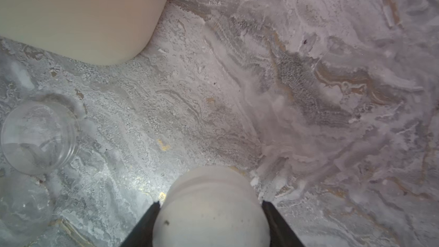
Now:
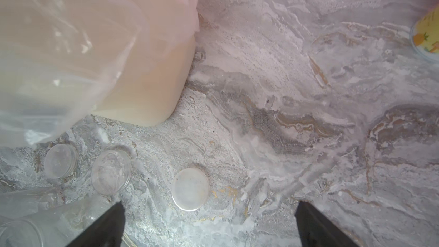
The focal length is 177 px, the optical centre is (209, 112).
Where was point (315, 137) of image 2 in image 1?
[367, 103]
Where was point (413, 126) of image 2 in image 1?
out of view
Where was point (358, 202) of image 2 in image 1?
[405, 194]
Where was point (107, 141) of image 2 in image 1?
[30, 86]
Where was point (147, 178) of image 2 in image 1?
[105, 149]
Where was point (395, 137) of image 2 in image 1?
out of view
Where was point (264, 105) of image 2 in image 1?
[299, 48]
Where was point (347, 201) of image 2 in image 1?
[391, 192]
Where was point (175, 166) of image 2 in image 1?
[150, 134]
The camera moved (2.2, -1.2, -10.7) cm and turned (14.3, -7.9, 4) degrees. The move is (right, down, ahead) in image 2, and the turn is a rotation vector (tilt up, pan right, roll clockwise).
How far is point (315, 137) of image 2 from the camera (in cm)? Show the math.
Match in image 1: (367, 103)
Lens distortion: small
Without the rotation = (367, 103) rotated by (-14.3, 7.9, -4) degrees = (420, 136)
Shift in x = 420 - 315 = 105 px
Pixels from centre = 420 - 209 = 211 px
Depth = (focal length * move right - pixels from centre * move ahead) / shift = (177 * 2.2 - 211 * (-10.7)) / 105 = (389.4 - (-2257.7)) / 105 = 2647.1 / 105 = 25.2 cm
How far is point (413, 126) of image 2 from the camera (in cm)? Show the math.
Match in image 1: out of view, so can't triangulate
Depth by eye ~ 23.6 cm
